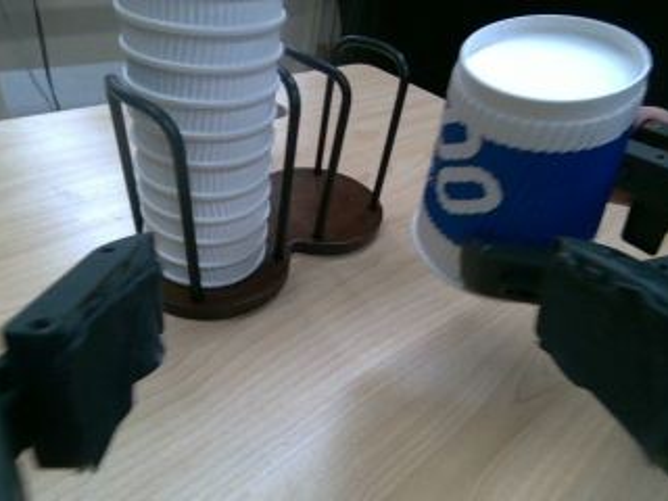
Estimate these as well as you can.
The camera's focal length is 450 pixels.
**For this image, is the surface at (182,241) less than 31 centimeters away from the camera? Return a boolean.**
True

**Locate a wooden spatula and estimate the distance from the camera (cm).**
I can't find the wooden spatula in this picture.

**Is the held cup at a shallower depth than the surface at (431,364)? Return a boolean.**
True

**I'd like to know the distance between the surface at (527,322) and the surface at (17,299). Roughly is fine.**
roughly 32 centimeters

